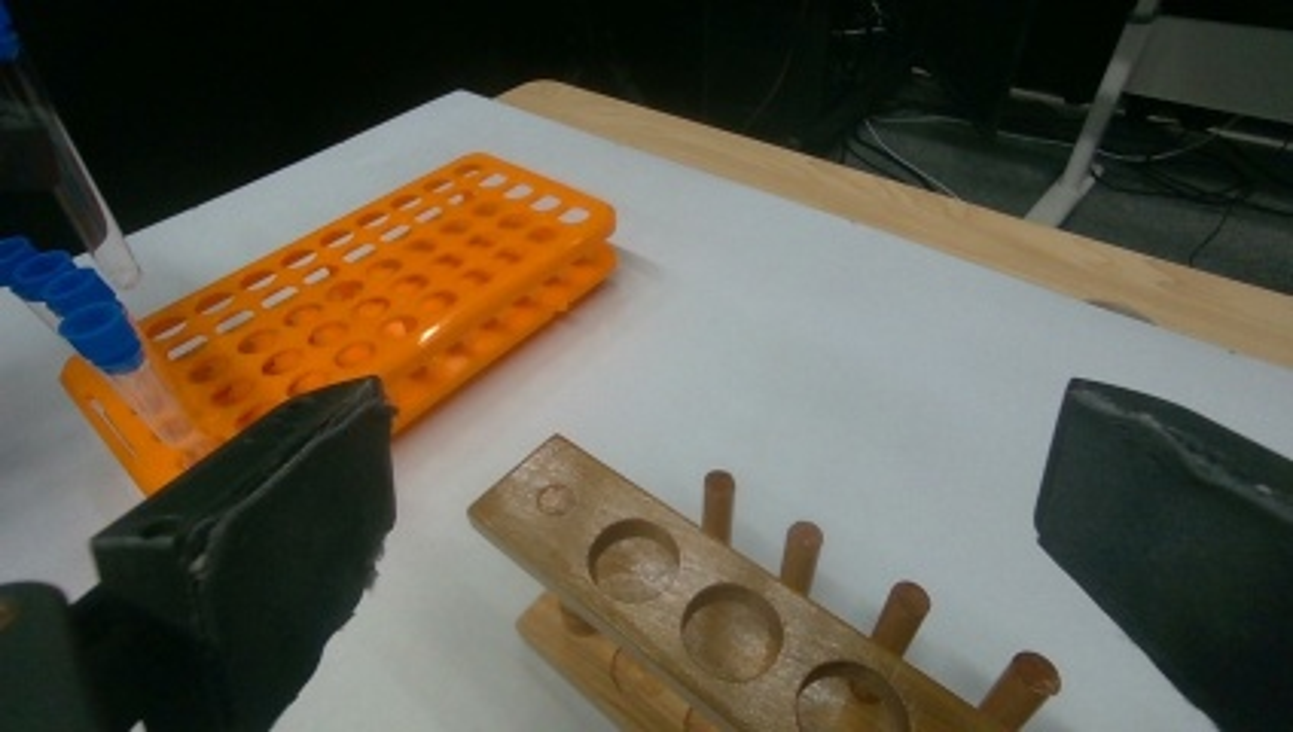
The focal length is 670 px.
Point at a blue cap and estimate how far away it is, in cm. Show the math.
Location: (96, 327)
Edge pixels: (86, 356), (125, 318)
Size in the image = √((125 − 86)² + (356 − 318)²) = 54 px
Real size ≈ 1.6 cm
Distance from the camera = focal length × real size / size in the image = 670 × 1.6 / 54 = 19.9 cm
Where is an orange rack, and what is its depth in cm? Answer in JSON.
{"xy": [407, 294], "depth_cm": 31.9}
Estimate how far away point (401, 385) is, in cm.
30.3
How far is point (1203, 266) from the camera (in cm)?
134.5
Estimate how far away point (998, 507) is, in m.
0.27
